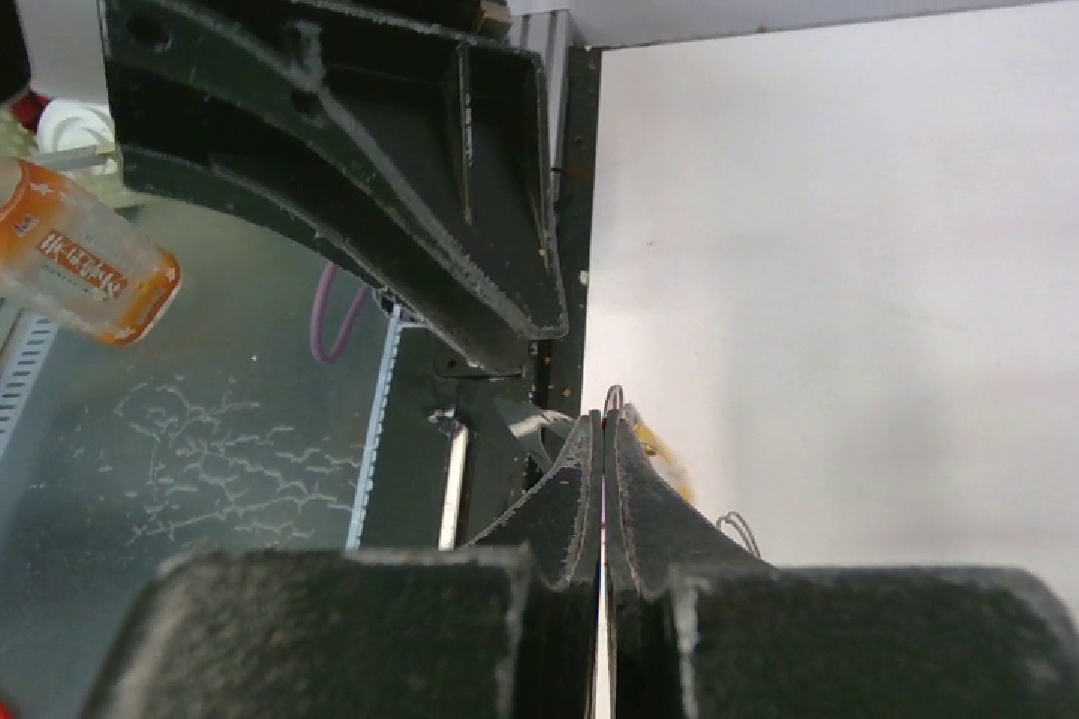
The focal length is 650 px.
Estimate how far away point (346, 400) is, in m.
0.506
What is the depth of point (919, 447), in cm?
42.8
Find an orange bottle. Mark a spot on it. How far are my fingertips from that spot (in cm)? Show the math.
Where the fingertips would meet: pixel (603, 433), depth ≈ 14.9 cm
Orange bottle: pixel (65, 258), depth ≈ 48.1 cm
Ahead = object depth - fingertip depth = 48.1 - 14.9 = 33.2 cm
Right of the fingertips ≈ -41.0 cm
Down from the fingertips ≈ -9.3 cm
Distance = √(ahead² + right² + down²) = √(33.2² + (-41.0)² + (-9.3)²) = 53.6 cm
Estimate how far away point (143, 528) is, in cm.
48.8
